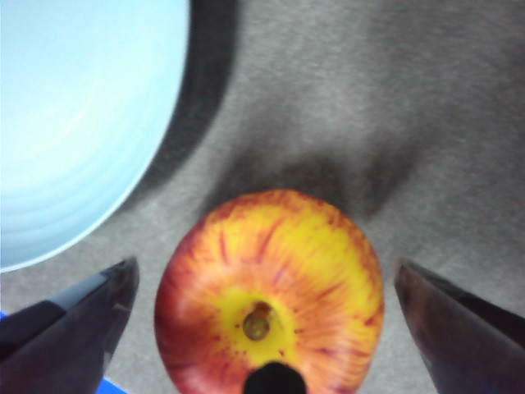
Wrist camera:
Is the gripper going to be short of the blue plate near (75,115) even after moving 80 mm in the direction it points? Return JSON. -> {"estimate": false}
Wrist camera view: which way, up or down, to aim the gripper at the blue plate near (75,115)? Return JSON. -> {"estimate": "up"}
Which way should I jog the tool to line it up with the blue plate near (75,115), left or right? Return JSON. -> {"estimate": "left"}
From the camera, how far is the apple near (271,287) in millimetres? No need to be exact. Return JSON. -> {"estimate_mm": 96}
